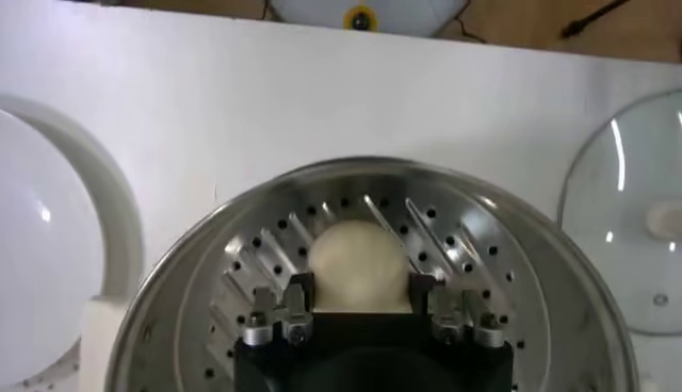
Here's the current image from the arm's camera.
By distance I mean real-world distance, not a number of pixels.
- est. distance the point at (x=335, y=283) to the point at (x=5, y=190): 406mm
- true distance the point at (x=441, y=52) to the point at (x=83, y=110): 400mm
- sensor-to-point at (x=243, y=298) distance: 258mm
